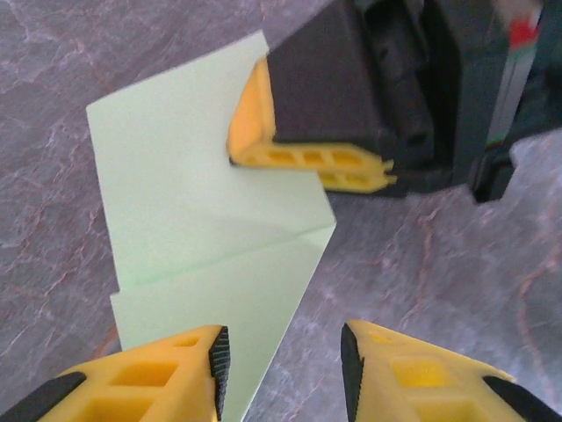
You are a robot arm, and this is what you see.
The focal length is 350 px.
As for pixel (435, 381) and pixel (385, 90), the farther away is pixel (385, 90).
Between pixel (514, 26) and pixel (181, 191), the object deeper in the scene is pixel (181, 191).
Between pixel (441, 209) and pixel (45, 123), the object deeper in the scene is pixel (441, 209).
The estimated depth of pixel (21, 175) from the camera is 155 millimetres.
